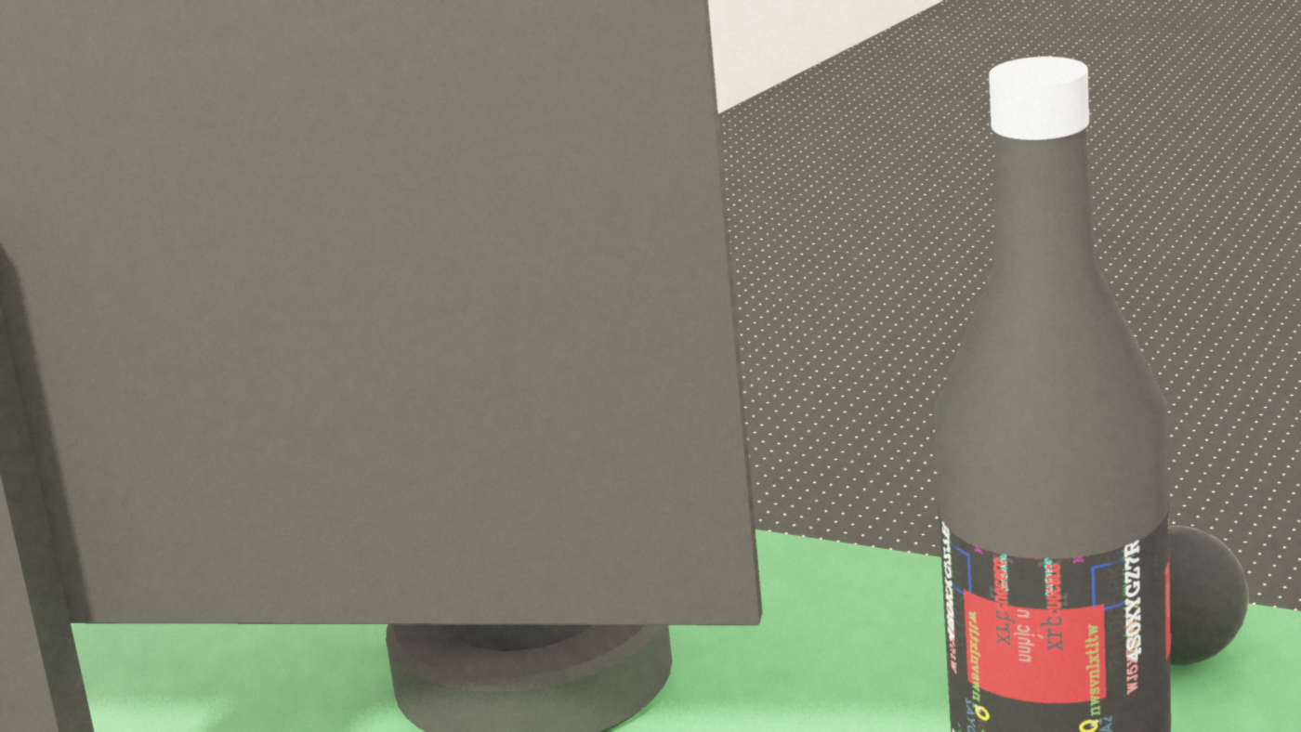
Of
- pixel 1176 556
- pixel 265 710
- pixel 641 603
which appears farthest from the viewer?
pixel 265 710

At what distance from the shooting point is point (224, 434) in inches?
31.70

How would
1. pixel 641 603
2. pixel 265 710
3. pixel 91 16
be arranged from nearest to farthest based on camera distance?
pixel 91 16 < pixel 641 603 < pixel 265 710

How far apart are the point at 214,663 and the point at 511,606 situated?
11.75 inches

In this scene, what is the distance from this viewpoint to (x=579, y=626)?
0.99 meters

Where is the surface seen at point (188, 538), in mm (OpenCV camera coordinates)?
(-159, 59, 825)

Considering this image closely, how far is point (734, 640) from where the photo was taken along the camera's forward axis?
1.04 metres

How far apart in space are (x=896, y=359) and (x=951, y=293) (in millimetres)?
271

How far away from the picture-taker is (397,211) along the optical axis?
0.76m

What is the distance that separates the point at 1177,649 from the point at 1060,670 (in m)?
0.20

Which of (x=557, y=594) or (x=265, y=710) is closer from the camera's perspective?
(x=557, y=594)

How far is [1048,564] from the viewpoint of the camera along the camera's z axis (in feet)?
2.54

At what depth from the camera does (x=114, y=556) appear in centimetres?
83.3

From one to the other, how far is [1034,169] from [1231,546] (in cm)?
237.0

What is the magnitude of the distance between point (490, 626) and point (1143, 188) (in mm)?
3400

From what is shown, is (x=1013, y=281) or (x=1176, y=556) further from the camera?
(x=1176, y=556)

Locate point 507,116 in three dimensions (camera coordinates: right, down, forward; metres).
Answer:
(-0.044, -0.077, 0.741)

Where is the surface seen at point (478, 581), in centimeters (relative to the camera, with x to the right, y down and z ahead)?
(-5.8, 7.3, 81.2)

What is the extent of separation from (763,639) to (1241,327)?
273.0cm

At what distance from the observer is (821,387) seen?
3578mm

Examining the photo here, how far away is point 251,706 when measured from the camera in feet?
3.38

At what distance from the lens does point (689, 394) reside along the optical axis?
0.77 meters
